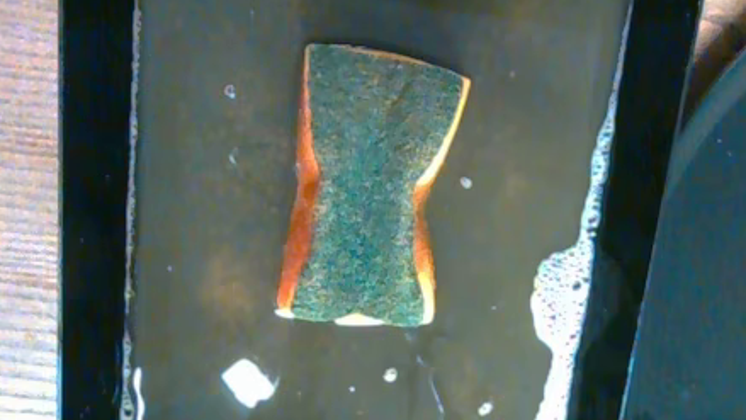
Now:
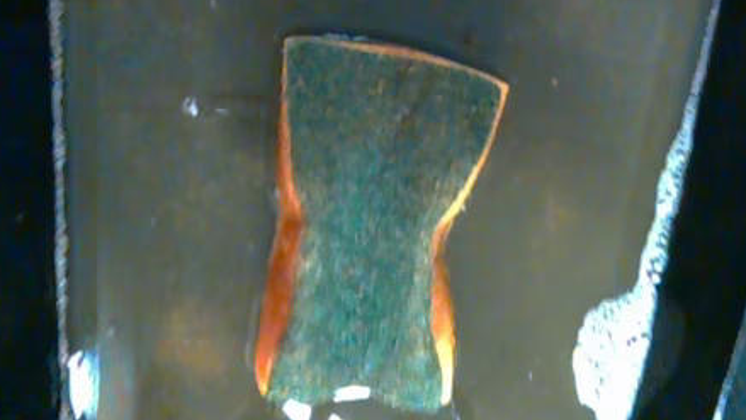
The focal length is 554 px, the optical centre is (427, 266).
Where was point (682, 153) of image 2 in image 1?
[607, 135]
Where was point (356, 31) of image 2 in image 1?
[357, 42]
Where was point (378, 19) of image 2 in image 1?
[373, 34]
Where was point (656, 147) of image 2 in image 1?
[589, 130]
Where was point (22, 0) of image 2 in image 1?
[117, 19]
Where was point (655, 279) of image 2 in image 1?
[592, 235]
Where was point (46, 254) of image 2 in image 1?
[122, 210]
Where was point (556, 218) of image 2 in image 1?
[512, 186]
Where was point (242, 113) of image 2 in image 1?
[271, 103]
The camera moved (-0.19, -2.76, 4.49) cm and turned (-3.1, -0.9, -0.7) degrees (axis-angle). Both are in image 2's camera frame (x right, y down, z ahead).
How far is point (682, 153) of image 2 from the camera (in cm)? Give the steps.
Same point in image 1: (607, 135)
Lens distortion: small
Corrected for the turn = (607, 135) rotated by (3.1, 0.9, 0.7) degrees = (621, 104)
Parallax in x = 621 − 682 = -61 px
Pixels from centre = 621 − 427 = 194 px
Depth = (focal length × move right − pixels from centre × move ahead) ÷ parallax = (554 × (-0.19) − 194 × 4.49) ÷ (-61) = (-105.26 − 871.06) ÷ (-61) = -976.32 ÷ (-61) = 16.0 cm
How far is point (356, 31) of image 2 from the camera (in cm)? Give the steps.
Same point in image 1: (357, 42)
Lens distortion: small
Corrected for the turn = (357, 42) rotated by (3.1, 0.9, 0.7) degrees = (367, 6)
Parallax in y = 6 − 31 = -25 px
Pixels from centre = 6 − 266 = -260 px
Depth = (focal length × move down − pixels from centre × move ahead) ÷ parallax = (554 × (-2.76) − (-260) × 4.49) ÷ (-25) = (-1529.04 − (-1167.4)) ÷ (-25) = -361.64 ÷ (-25) = 14.5 cm
